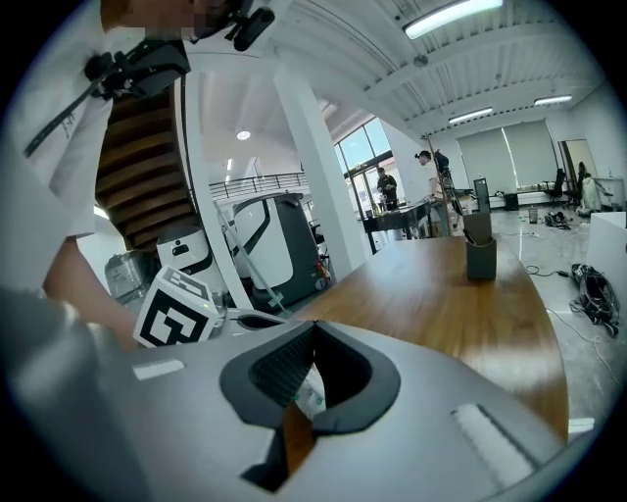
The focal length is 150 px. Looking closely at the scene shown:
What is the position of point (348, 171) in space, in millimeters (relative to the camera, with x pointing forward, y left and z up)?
(6753, -1605, 3862)

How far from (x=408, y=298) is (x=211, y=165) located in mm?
7420

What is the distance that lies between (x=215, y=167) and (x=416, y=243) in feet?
24.005

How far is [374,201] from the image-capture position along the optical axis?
6508mm

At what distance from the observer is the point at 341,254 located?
1.170 metres

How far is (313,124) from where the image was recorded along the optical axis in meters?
0.968

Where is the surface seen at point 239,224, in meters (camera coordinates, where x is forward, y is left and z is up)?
(1.233, 0.684, 0.224)

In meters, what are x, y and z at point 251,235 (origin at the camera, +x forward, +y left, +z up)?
(1.220, 0.559, 0.115)

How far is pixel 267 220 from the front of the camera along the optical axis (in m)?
1.252

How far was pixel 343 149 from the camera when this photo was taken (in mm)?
6662

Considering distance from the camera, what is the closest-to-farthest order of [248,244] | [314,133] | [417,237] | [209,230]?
1. [209,230]
2. [314,133]
3. [248,244]
4. [417,237]

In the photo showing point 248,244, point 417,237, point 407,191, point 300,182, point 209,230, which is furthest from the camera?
point 300,182

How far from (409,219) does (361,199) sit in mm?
6373

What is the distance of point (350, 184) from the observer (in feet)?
23.217

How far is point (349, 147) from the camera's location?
20.907 ft

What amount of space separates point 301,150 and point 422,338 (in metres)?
1.371

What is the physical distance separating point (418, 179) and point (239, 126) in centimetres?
688.7

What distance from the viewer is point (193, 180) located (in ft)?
2.342

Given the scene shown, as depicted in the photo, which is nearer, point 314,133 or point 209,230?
point 209,230

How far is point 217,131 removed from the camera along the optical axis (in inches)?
157.07

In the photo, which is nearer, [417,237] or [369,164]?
[417,237]

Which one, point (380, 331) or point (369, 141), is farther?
point (369, 141)

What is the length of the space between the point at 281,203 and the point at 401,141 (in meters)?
5.740
